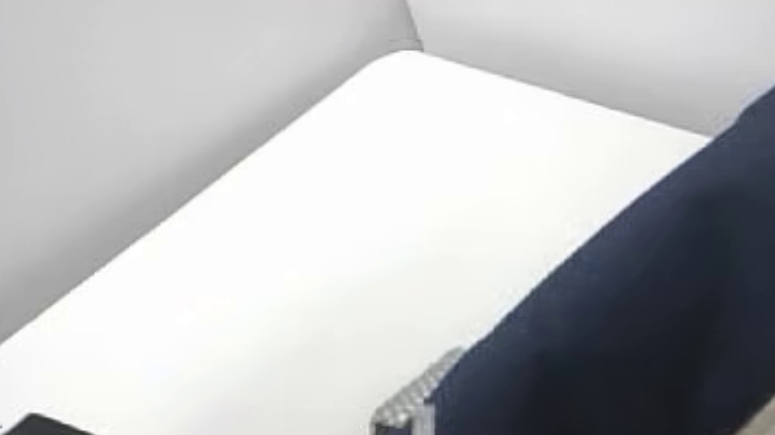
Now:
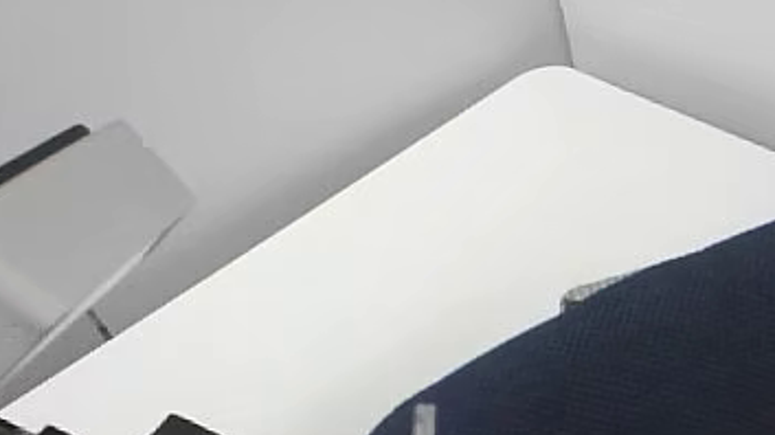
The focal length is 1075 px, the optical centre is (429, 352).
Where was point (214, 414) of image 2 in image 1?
[85, 425]
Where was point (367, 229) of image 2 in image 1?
[229, 226]
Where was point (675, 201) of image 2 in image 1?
[527, 166]
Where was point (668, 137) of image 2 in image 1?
[516, 107]
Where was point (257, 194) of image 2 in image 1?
[113, 202]
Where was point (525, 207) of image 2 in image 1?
[384, 188]
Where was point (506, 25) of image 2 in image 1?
[349, 14]
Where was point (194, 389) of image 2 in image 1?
[63, 404]
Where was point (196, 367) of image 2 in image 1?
[63, 382]
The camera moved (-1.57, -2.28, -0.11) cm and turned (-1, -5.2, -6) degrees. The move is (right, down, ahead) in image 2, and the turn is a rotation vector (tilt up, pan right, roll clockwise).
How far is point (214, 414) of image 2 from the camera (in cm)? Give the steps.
In image 1: (85, 425)
Lens distortion: small
Without the rotation = (85, 425) rotated by (1, 5.2, 6) degrees = (185, 374)
Shift in y = 374 − 414 = -40 px
Pixels from centre = 374 − 352 = 22 px
Depth = (focal length × move down − pixels from centre × move ahead) ÷ shift = (1075 × (-2.28) − 22 × (-0.11)) ÷ (-40) = (-2451 − (-2.42)) ÷ (-40) = -2448.58 ÷ (-40) = 61.2 cm
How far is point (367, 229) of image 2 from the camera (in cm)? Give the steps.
In image 1: (229, 226)
Lens distortion: small
Without the rotation = (229, 226) rotated by (1, 5.2, 6) degrees = (343, 194)
Shift in y = 194 − 229 = -35 px
Pixels from centre = 194 − 352 = -158 px
Depth = (focal length × move down − pixels from centre × move ahead) ÷ shift = (1075 × (-2.28) − (-158) × (-0.11)) ÷ (-35) = (-2451 − 17.38) ÷ (-35) = -2468.38 ÷ (-35) = 70.5 cm
